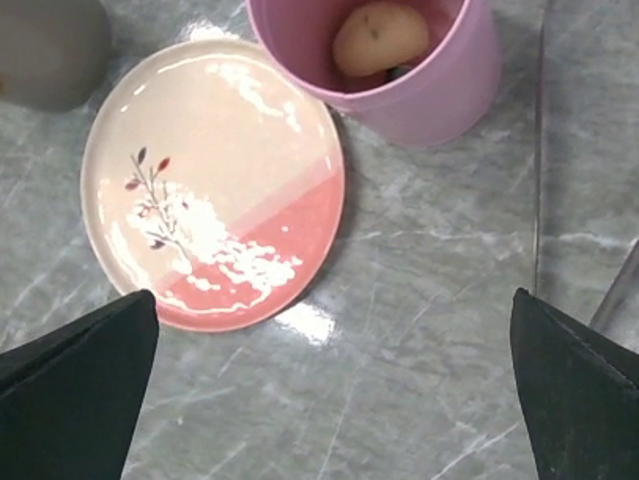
Q: Of the spot at pixel (611,7) and the spot at pixel (125,479), is the latter farther from the camera?
(A) No
(B) Yes
A: B
Q: Of the spot at pixel (77,364) and the spot at pixel (474,477), is the latter farther from the camera?
(A) No
(B) Yes
A: B
Q: Tell me the distance between the camera and the spot at pixel (351,210).
(A) 1052 millimetres
(B) 667 millimetres
(C) 1659 millimetres
(D) 423 millimetres
A: D
Q: Distance of the spot at pixel (466,476) from the lens?
(A) 399 millimetres
(B) 254 millimetres
A: A
